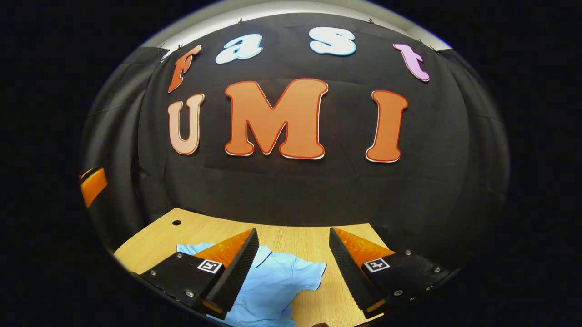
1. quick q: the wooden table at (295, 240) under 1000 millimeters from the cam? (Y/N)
Y
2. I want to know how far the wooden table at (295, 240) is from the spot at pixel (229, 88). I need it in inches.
~28.2 inches
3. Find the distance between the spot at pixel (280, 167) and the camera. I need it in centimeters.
Around 51.8 centimeters.
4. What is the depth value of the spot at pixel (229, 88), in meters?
That's 0.432 meters.
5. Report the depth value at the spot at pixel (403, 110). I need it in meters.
0.405 meters, roughly.
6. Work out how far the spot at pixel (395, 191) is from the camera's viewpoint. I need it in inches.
Close to 20.4 inches.
